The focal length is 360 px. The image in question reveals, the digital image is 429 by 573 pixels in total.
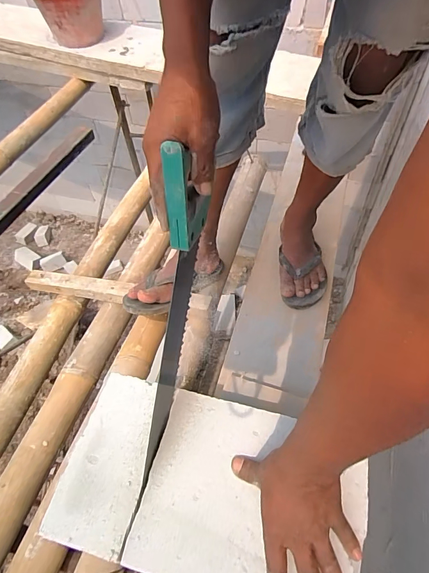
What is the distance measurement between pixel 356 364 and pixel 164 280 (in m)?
0.53

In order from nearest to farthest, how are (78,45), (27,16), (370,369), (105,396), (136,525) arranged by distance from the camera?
(370,369), (136,525), (105,396), (78,45), (27,16)

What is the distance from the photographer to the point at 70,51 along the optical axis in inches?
57.11

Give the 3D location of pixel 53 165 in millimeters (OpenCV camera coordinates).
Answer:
(-564, -423, 1248)

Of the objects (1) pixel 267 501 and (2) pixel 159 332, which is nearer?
(1) pixel 267 501

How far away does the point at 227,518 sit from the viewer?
40.4 cm

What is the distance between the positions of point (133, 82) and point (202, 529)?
5.176 ft

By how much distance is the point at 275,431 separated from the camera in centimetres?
45.9

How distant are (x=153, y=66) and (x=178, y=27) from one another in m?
1.27

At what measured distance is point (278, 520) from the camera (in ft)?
1.14

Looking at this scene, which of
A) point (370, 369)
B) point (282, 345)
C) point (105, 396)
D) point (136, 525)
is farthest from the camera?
point (282, 345)

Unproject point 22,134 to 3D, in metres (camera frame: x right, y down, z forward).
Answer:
(-0.719, -0.570, 1.335)

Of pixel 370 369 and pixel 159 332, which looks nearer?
pixel 370 369

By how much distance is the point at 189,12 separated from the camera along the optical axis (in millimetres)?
314

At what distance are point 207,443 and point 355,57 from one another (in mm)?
525

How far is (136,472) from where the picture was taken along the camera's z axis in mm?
435

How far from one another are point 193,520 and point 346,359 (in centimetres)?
31.4

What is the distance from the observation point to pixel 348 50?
0.46 m

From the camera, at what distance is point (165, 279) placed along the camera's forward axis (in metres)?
0.70

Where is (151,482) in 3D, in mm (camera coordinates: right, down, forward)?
(-76, 235, 427)

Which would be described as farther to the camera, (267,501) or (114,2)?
(114,2)

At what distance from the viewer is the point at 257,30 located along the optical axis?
1.449ft

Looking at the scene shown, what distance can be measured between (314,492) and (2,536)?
1.812 ft
